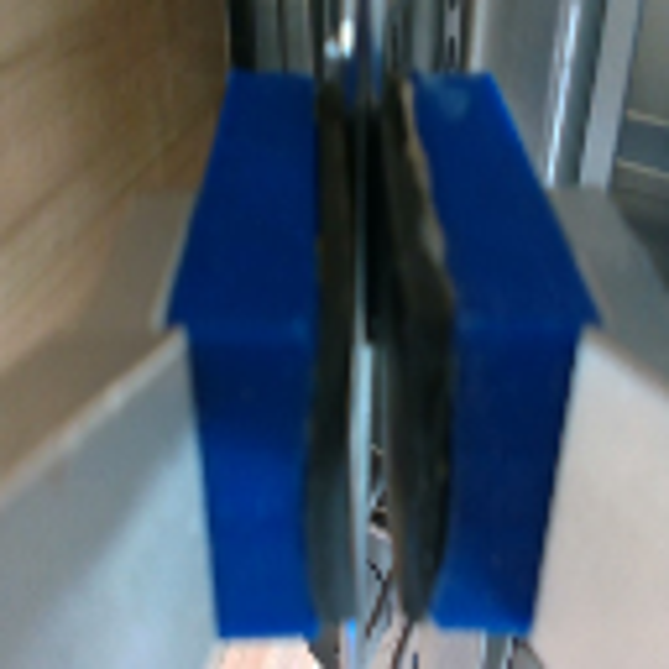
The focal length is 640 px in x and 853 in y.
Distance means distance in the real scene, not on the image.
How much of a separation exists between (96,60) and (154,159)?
0.027 metres

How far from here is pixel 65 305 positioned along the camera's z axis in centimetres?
15.0

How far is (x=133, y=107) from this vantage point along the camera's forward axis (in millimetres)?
163

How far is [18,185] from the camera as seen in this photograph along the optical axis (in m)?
0.134

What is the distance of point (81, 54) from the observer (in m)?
0.144

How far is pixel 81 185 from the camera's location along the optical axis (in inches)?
5.91

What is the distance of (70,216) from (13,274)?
1.7 cm

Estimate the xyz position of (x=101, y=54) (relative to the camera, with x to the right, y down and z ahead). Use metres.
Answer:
(-0.054, -0.048, 0.150)

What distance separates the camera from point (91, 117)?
0.150m

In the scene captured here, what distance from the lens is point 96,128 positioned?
0.500 feet

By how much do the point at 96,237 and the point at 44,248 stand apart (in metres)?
0.016

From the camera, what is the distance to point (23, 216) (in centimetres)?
13.7

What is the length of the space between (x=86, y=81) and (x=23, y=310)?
41mm

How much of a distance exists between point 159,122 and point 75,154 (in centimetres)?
3.1

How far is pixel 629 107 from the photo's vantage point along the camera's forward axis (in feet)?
1.203

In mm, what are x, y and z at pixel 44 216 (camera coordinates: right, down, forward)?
(-63, -19, 142)

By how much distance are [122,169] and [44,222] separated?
0.085 feet

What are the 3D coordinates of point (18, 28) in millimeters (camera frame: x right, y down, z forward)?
(-63, -45, 128)
